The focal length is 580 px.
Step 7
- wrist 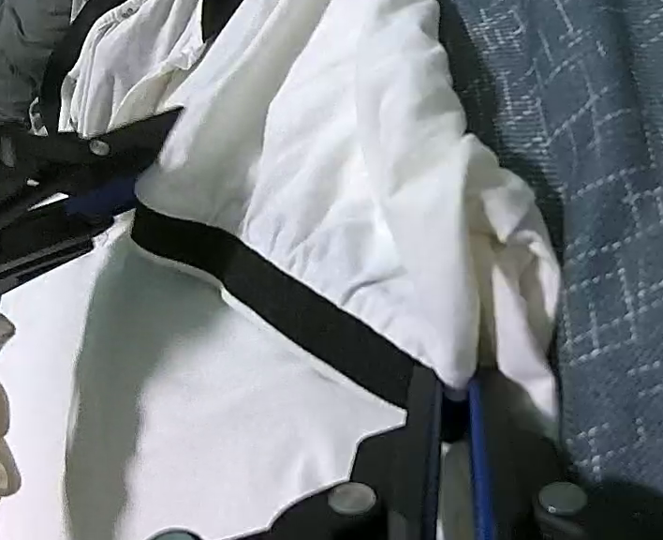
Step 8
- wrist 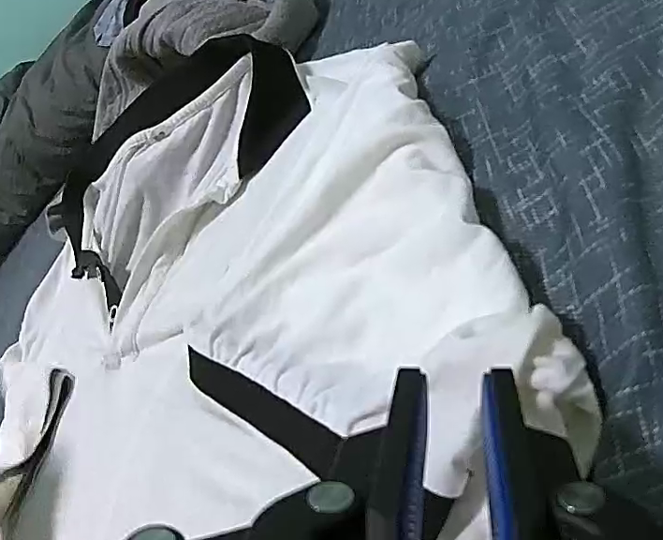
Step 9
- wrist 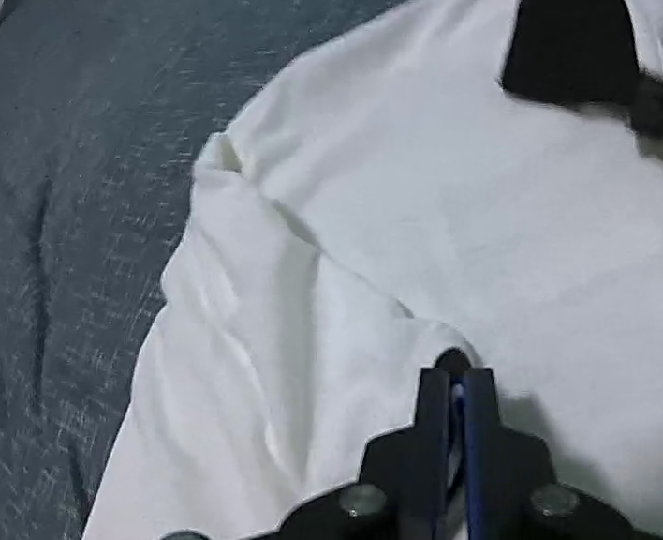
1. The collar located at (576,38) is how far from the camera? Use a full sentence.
From the viewpoint of this photo, the collar located at (576,38) is 15.1 centimeters away.
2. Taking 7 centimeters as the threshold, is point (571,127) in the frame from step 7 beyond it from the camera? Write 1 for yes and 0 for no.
1
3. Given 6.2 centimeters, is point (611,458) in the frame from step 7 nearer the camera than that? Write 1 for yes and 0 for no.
0
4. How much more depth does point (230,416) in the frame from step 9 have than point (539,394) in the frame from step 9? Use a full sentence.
Subtracting the depth of point (539,394) in the frame from step 9 from that of point (230,416) in the frame from step 9 gives 3.7 centimeters.
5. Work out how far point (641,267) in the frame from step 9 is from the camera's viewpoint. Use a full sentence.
The distance between the camera and point (641,267) in the frame from step 9 comes out to 12.9 centimeters.
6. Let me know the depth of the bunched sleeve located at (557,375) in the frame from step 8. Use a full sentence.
The distance between the lens and the bunched sleeve located at (557,375) in the frame from step 8 is 13.0 centimeters.
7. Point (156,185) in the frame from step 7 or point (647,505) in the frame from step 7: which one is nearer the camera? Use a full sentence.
Between point (156,185) in the frame from step 7 and point (647,505) in the frame from step 7, the one more in the foreground is point (647,505) in the frame from step 7.
